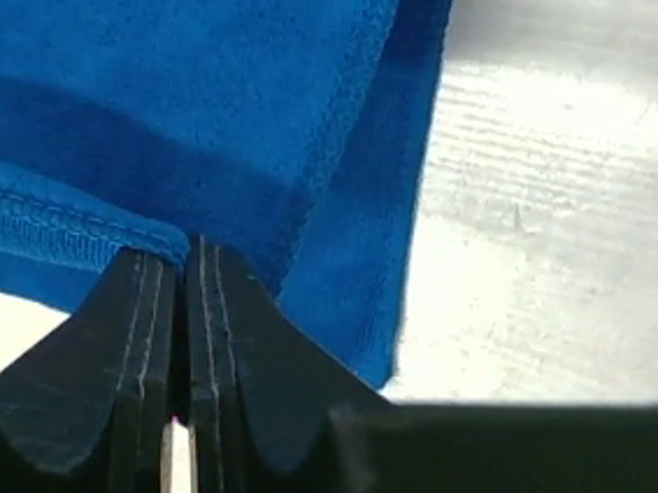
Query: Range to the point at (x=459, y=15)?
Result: Roughly 22.0 cm
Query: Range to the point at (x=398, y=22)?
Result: Roughly 22.2 cm
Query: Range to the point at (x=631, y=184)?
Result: Roughly 22.2 cm
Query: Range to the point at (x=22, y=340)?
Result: Roughly 32.6 cm
